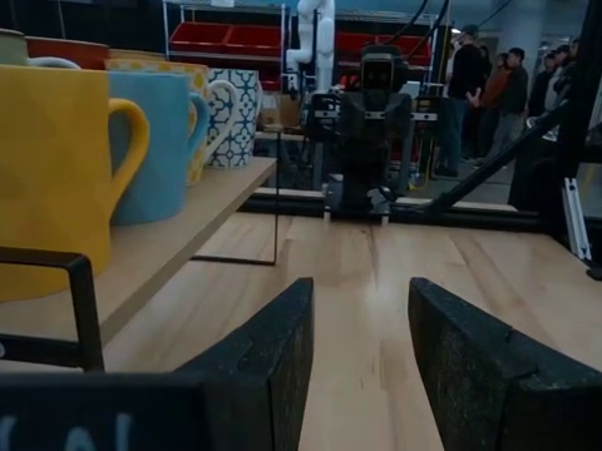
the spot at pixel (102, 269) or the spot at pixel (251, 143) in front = spot at pixel (102, 269)
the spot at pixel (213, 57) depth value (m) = 3.365
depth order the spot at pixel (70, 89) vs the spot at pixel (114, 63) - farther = spot at pixel (114, 63)
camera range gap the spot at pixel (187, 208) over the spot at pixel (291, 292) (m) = 0.221
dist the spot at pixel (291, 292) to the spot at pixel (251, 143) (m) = 0.394
